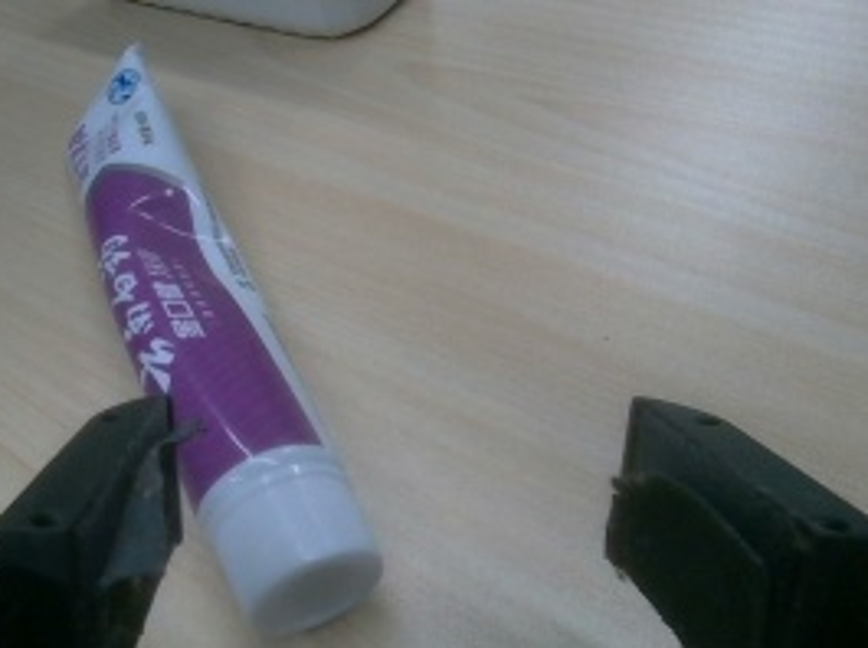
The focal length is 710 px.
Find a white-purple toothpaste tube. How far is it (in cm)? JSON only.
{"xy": [263, 479], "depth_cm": 12.5}
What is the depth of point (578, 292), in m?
0.179
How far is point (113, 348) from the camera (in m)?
0.192
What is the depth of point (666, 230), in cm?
18.6
